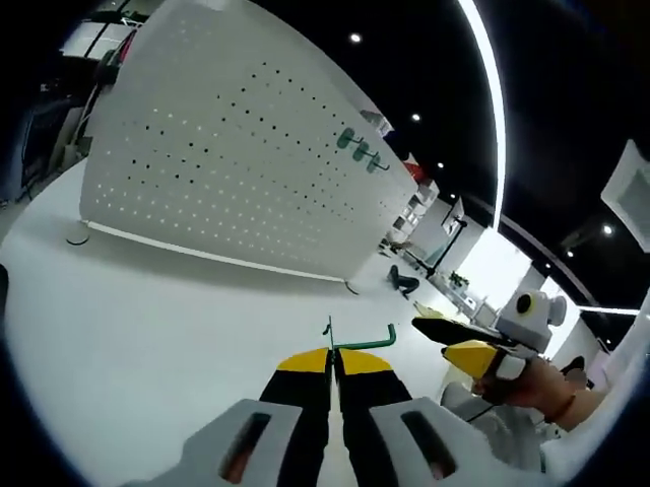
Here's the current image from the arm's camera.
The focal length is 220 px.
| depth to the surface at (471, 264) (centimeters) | 456.2 |
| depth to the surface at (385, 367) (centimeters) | 7.9 |
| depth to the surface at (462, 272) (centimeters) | 462.7 |
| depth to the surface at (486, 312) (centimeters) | 290.9 |
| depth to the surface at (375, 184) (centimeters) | 48.4 |
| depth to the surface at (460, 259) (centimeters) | 474.7 |
